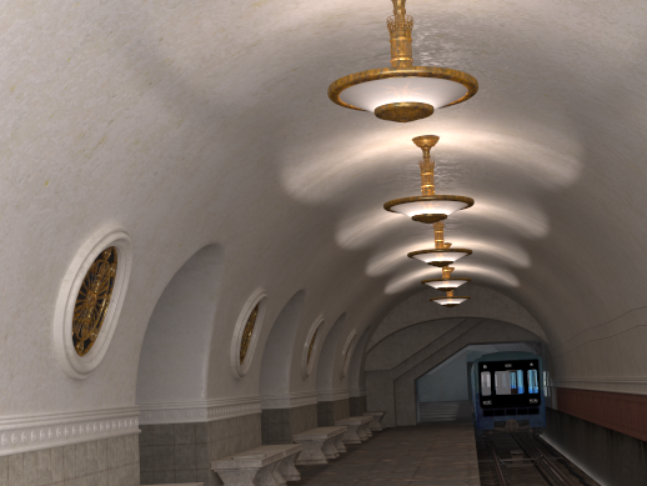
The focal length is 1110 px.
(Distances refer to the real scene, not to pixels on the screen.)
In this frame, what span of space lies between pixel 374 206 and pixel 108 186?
26.3ft

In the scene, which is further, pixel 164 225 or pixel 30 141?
pixel 164 225

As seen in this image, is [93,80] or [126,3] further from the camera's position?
[93,80]

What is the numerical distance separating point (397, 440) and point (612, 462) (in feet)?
19.8

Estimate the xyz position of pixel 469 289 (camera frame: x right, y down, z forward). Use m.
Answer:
(4.12, 1.31, 31.15)

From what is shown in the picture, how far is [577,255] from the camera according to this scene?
1671 cm

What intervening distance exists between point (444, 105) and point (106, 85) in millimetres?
2198

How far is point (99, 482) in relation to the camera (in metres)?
9.14

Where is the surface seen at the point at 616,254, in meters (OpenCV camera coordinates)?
(3.79, 0.14, 14.10)

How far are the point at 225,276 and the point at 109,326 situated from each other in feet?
11.7

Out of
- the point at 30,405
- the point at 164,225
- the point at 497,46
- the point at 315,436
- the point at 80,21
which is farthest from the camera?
the point at 315,436

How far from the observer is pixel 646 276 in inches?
520

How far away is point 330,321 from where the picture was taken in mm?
22132

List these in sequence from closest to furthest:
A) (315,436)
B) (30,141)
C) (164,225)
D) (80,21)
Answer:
(80,21), (30,141), (164,225), (315,436)

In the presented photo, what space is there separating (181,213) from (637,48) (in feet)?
14.3

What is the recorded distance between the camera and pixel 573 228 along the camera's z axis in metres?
15.1

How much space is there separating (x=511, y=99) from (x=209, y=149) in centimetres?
287

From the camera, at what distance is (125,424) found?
990cm

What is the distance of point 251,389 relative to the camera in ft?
51.3

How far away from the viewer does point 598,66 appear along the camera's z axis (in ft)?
27.5

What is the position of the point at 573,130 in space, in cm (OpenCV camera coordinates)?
(239, -107, 1047)

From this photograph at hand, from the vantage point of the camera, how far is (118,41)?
22.3 feet
